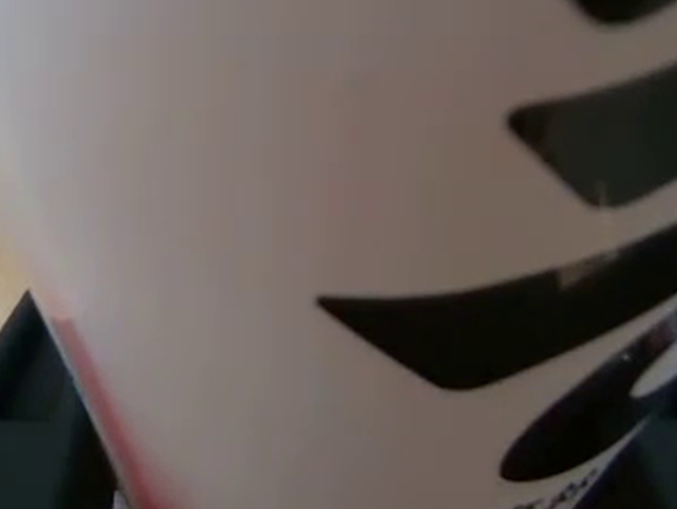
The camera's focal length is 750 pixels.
| range to point (400, 26) | 40 millimeters. |
| range to point (616, 414) | 70 millimeters. |
| range to point (384, 69) | 42 millimeters. |
